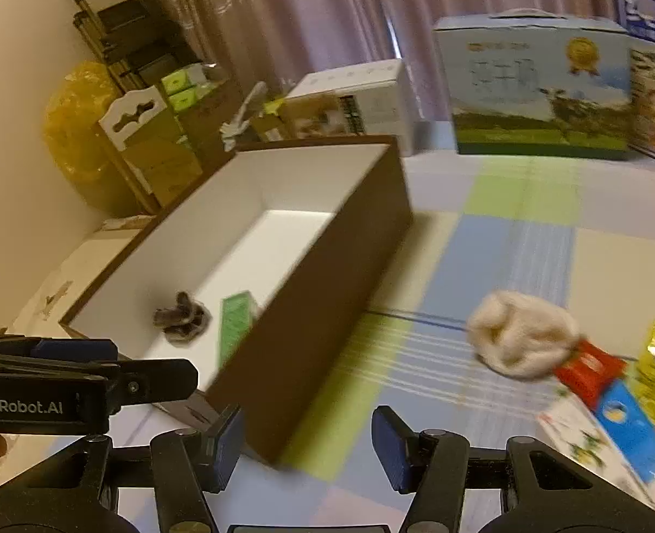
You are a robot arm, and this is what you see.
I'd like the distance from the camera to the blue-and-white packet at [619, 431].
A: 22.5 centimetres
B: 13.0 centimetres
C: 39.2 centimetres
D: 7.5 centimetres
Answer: A: 22.5 centimetres
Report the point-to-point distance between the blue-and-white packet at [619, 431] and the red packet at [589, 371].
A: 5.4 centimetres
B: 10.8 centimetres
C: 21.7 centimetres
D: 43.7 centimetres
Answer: A: 5.4 centimetres
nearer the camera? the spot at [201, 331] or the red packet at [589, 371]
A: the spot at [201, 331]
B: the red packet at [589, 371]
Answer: B: the red packet at [589, 371]
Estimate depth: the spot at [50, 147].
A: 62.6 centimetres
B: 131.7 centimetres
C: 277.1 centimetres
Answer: B: 131.7 centimetres
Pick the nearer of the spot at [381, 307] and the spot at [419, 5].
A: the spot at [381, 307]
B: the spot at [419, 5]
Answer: A: the spot at [381, 307]
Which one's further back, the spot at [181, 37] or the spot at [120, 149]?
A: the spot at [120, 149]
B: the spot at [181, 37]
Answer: B: the spot at [181, 37]
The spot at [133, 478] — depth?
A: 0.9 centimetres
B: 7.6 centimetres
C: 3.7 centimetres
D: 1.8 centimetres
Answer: B: 7.6 centimetres
